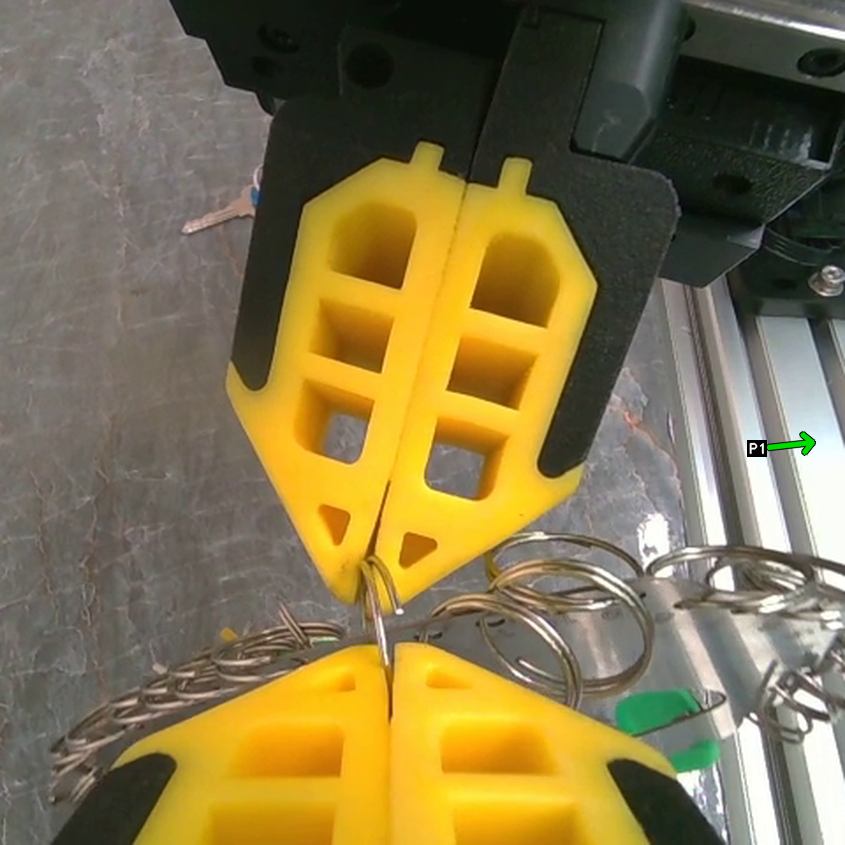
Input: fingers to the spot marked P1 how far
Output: 0.237 metres.
